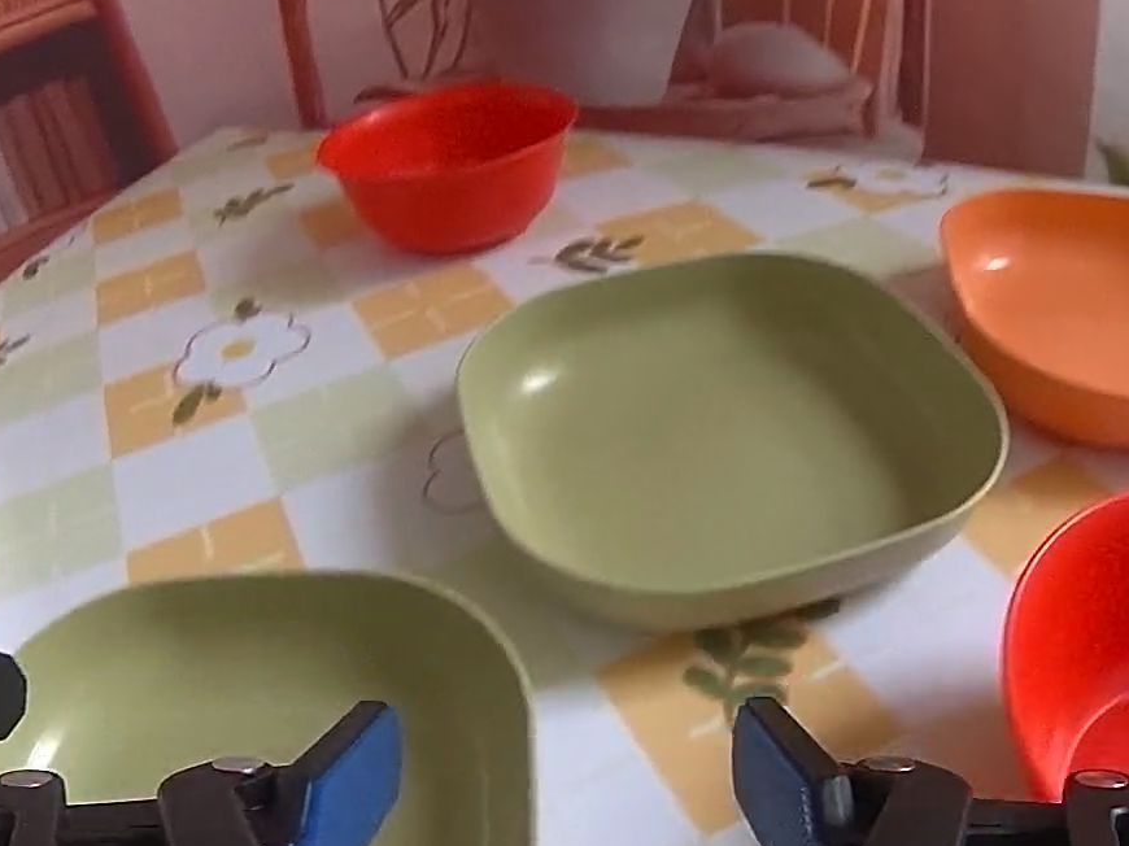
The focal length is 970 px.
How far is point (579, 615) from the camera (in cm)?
26.0
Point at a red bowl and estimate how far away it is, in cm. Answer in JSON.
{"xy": [476, 132], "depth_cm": 46.3}
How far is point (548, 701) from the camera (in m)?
0.240
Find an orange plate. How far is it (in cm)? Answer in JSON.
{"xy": [1117, 319], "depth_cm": 33.4}
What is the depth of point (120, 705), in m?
0.204
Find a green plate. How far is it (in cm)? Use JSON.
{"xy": [707, 443], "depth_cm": 30.1}
